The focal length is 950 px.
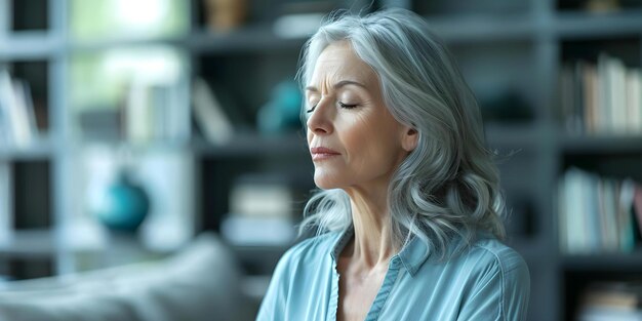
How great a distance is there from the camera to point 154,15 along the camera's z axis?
13.3 ft

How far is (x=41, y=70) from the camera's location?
169 inches

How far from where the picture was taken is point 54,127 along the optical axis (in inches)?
156

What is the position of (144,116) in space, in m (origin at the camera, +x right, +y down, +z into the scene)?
(-0.72, -0.18, 3.88)

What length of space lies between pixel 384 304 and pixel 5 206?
10.4ft

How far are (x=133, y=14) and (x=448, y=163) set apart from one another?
293 centimetres

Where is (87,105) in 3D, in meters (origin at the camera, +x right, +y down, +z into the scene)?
(-0.99, -0.24, 4.02)

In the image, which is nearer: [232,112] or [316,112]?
[316,112]

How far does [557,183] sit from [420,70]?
2.21 m

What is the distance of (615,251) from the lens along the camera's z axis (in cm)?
342

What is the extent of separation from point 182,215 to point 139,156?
1.04ft

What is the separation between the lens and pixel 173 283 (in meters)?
2.11

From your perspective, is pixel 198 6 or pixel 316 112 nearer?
pixel 316 112

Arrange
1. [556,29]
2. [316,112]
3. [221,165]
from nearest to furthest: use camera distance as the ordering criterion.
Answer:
[316,112] < [556,29] < [221,165]

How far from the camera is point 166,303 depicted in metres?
1.99

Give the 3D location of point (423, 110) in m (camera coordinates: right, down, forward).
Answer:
(0.15, -0.07, 1.38)

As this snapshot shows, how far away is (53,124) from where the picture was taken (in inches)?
157

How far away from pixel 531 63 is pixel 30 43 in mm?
2064

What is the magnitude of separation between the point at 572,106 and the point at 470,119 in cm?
214

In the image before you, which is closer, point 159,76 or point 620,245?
point 620,245

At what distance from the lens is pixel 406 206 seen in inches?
56.2

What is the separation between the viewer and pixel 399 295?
1399 mm

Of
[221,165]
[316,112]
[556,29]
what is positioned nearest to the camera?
[316,112]
